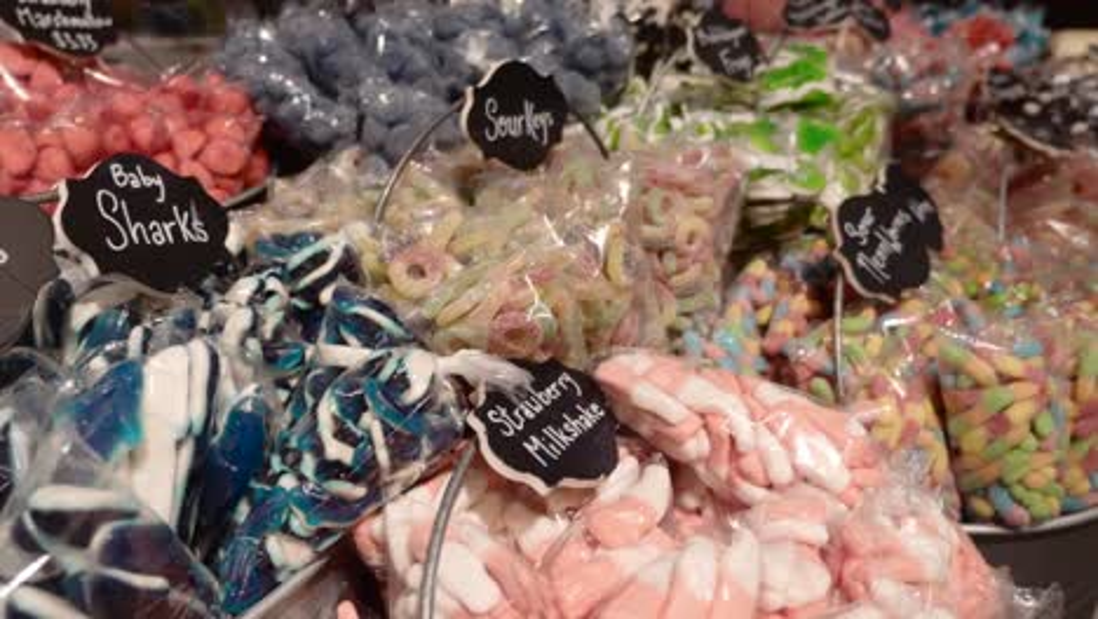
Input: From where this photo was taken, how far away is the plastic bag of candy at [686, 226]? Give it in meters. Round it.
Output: About 0.90 meters
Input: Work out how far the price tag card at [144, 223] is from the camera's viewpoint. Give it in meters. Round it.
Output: About 0.72 meters
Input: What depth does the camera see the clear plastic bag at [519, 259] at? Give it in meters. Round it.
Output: About 0.77 meters
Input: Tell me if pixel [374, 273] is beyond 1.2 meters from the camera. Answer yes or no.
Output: No
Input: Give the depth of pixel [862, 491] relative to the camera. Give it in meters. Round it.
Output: About 0.74 meters
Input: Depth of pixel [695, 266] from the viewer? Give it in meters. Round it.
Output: About 0.91 meters
